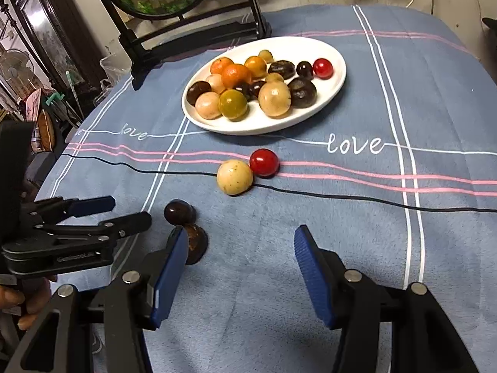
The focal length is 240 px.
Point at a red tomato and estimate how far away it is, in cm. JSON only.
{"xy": [263, 160], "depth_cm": 24.5}
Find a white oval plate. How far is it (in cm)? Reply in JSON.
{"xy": [295, 49], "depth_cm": 37.3}
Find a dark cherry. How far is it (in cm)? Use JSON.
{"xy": [178, 212], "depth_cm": 24.0}
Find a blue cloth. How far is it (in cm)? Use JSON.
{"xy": [242, 345], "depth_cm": 15.8}
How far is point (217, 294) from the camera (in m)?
0.194
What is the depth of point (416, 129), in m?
0.216
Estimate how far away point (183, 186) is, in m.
0.290
